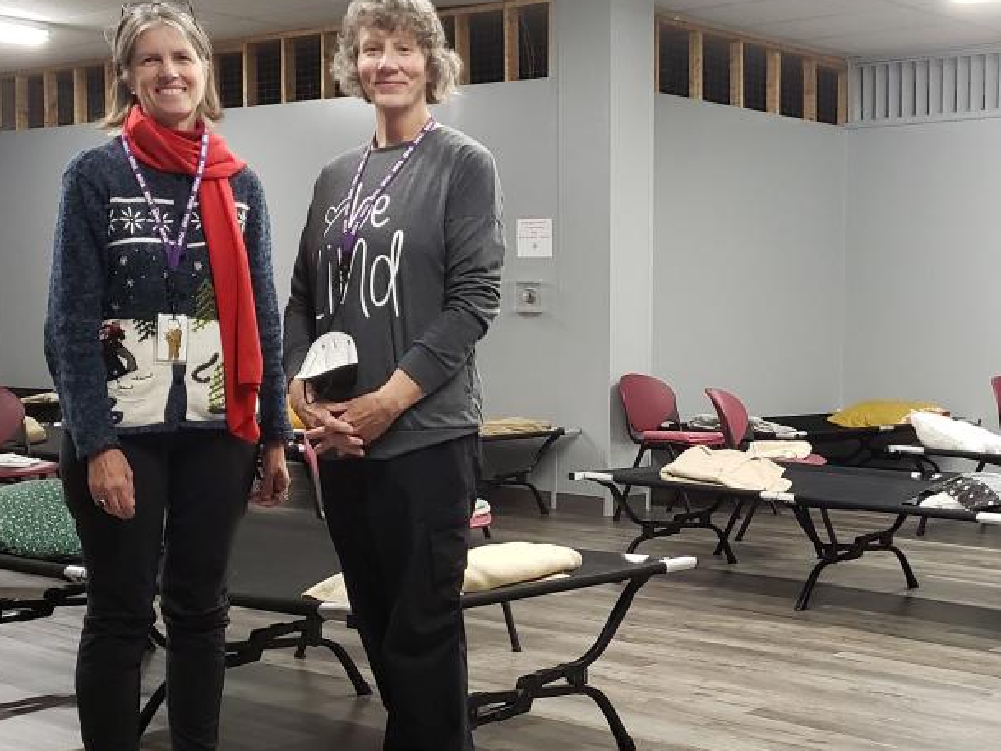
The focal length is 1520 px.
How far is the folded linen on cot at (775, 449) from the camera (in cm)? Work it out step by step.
Edge pixels: (746, 450), (812, 450)
Physical span: about 31.7 cm
Span in the image = 812 - 746 = 66 px
Depth = focal length * physical span / span in the image = 1520 * 31.7 / 66 = 730.1 cm
